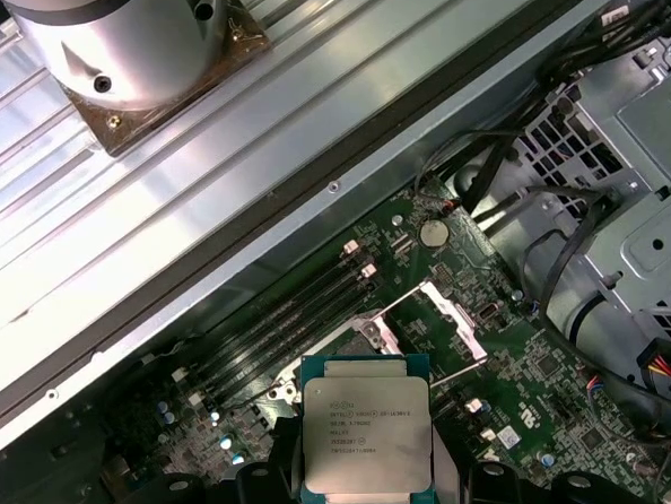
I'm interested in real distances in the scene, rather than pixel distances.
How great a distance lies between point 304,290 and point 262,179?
3.56 inches

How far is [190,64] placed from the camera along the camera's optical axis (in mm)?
328

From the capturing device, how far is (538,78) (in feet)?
0.907

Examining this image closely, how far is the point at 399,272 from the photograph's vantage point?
1.059 ft

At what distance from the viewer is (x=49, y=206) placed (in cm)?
34.4

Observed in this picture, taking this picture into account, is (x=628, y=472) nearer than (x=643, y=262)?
No

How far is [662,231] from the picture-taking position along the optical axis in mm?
238

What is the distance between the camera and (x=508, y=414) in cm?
30.9

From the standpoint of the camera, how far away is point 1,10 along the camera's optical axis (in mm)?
364

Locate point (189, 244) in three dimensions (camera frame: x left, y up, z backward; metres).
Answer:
(0.110, 0.005, -0.337)

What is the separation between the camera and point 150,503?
3.57 inches

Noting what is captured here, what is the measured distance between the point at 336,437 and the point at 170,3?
0.934 feet

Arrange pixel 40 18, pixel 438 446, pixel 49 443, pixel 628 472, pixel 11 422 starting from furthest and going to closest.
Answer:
pixel 628 472 > pixel 40 18 > pixel 49 443 > pixel 11 422 > pixel 438 446

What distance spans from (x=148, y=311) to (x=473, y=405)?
0.217 metres

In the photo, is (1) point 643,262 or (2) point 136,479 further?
(2) point 136,479

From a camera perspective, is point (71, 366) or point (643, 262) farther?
point (643, 262)

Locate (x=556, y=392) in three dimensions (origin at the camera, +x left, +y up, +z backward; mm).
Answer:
(-156, -99, -309)

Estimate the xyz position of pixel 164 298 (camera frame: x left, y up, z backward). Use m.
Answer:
(0.068, -0.019, -0.176)

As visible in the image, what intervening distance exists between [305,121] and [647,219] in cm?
23.3

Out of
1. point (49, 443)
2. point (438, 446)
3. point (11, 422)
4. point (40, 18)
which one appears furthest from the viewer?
point (40, 18)

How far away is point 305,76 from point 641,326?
315 millimetres

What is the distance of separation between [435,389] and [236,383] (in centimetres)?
14.1

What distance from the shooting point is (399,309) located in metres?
0.320
